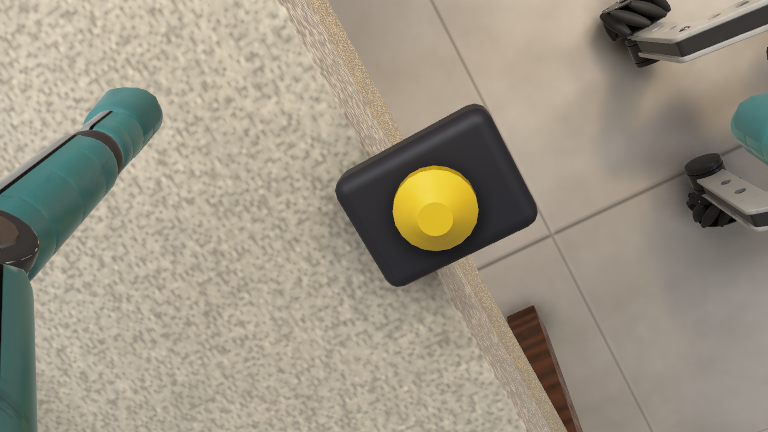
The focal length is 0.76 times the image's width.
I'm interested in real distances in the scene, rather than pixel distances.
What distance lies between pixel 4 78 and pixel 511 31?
2.833ft

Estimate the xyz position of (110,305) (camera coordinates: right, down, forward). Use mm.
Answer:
(-171, 56, 368)

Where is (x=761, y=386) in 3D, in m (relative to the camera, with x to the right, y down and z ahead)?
(0.772, 0.349, 1.202)

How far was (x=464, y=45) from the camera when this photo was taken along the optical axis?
1.045 m

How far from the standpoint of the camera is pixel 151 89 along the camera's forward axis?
0.323 meters

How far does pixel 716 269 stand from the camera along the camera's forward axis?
1.134m

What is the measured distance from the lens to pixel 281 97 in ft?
1.043

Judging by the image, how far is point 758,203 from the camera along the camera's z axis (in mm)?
849

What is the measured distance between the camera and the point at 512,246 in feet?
3.788

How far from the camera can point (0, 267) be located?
0.257 feet

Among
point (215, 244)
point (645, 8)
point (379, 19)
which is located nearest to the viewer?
point (215, 244)

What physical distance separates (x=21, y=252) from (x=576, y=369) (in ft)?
4.165

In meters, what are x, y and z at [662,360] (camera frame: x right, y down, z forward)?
(0.570, 0.296, 1.203)

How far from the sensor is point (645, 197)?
3.616ft

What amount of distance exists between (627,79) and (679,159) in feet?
0.590

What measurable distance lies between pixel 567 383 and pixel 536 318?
0.680ft

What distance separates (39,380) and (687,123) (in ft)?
3.463

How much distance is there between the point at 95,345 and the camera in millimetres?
378

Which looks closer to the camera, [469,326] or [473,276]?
[469,326]

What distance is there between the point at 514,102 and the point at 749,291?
0.594m

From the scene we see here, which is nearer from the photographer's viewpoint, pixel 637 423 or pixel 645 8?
pixel 645 8

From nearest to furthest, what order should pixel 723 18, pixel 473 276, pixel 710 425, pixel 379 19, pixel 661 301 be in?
pixel 473 276 → pixel 723 18 → pixel 379 19 → pixel 661 301 → pixel 710 425

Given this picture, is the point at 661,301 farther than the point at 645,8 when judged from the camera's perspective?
Yes
